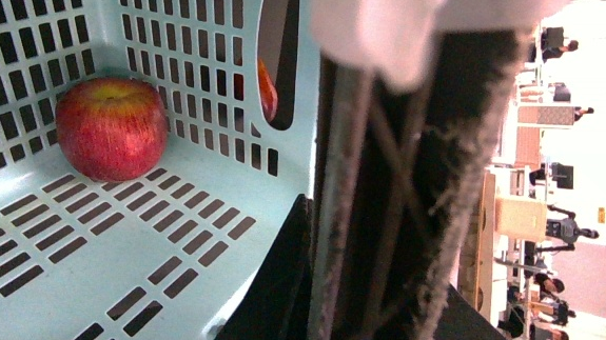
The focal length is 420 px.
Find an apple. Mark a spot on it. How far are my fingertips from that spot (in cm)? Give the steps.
Where the fingertips would meet: pixel (331, 207), depth ~ 10.2 cm
Apple: pixel (111, 119), depth ~ 28.9 cm
Forward = object depth - fingertip depth = 28.9 - 10.2 = 18.7 cm
Right of the fingertips ~ -13.5 cm
Down from the fingertips ~ -2.1 cm
Distance = sqrt(forward**2 + right**2 + down**2) = sqrt(18.7**2 + (-13.5)**2 + (-2.1)**2) = 23.2 cm
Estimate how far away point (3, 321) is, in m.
0.225
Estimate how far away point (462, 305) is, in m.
0.069
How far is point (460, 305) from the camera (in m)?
0.069
